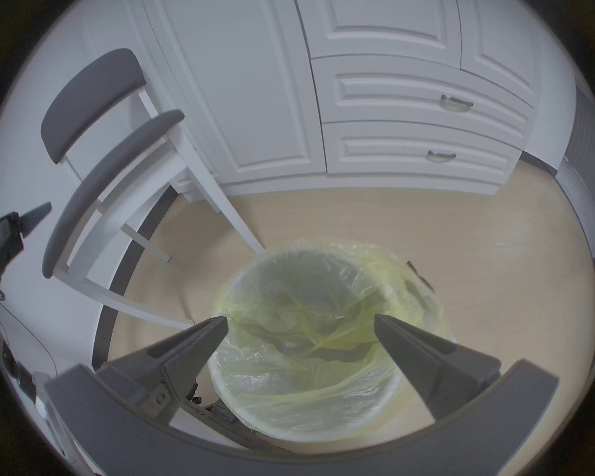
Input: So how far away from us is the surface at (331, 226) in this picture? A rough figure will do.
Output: About 521 mm
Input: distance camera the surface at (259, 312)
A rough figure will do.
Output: About 217 mm
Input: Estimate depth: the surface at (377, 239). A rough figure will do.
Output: About 457 mm
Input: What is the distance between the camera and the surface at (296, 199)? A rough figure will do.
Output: About 631 mm
